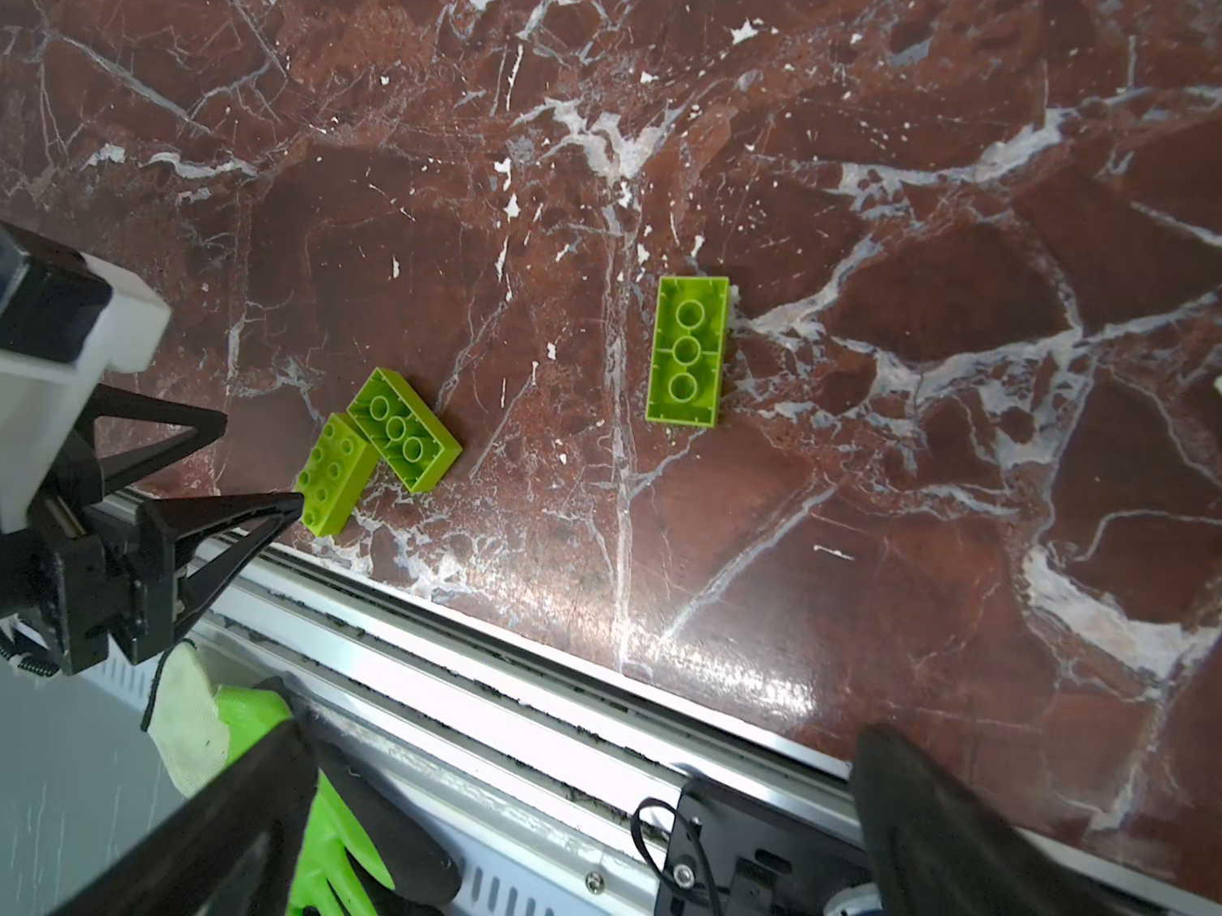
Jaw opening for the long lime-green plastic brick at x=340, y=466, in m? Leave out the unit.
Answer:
0.037
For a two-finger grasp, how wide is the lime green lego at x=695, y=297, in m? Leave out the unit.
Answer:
0.033
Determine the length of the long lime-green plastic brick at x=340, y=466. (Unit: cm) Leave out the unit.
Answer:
6.4
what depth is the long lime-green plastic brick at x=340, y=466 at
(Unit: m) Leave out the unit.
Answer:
0.321
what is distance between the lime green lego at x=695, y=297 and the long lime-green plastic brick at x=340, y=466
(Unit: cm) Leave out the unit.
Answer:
21.9
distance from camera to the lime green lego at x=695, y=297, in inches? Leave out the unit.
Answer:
10.2
